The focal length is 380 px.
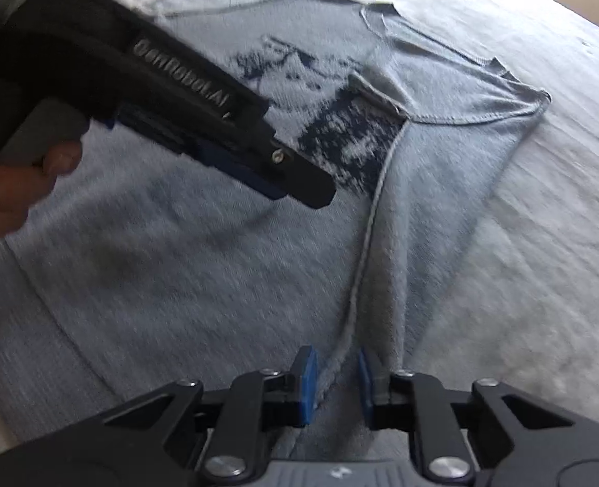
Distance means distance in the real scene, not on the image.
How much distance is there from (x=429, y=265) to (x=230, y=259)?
0.105 meters

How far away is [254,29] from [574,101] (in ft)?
1.354

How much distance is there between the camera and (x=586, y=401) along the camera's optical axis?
0.523 ft

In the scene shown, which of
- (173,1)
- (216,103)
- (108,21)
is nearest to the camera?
(108,21)

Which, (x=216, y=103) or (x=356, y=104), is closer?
(x=216, y=103)

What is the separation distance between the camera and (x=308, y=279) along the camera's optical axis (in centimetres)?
18.9

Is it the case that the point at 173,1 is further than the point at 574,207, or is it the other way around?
the point at 173,1

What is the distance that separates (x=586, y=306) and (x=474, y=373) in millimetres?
111

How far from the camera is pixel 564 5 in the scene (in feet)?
4.910

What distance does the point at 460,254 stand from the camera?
20.8 centimetres

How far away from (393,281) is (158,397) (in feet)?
0.439

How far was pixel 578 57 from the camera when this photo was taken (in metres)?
0.536

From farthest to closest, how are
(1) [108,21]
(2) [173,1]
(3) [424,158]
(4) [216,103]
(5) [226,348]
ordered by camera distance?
(2) [173,1]
(3) [424,158]
(5) [226,348]
(4) [216,103]
(1) [108,21]

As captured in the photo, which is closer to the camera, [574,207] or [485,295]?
[485,295]

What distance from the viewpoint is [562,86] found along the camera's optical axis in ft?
1.346

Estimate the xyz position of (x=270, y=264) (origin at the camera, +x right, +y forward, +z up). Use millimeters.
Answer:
(-15, 193, -10)

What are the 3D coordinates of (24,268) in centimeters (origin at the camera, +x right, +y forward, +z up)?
(-15.6, 17.5, -1.2)

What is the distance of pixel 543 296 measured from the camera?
200 mm

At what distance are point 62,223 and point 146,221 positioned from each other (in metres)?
0.056

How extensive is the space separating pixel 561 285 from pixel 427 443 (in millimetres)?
209

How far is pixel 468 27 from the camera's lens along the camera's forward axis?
0.472m

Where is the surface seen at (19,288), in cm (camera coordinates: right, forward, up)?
(-15.5, 16.9, -2.2)

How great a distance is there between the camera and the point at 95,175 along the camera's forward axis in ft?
0.714
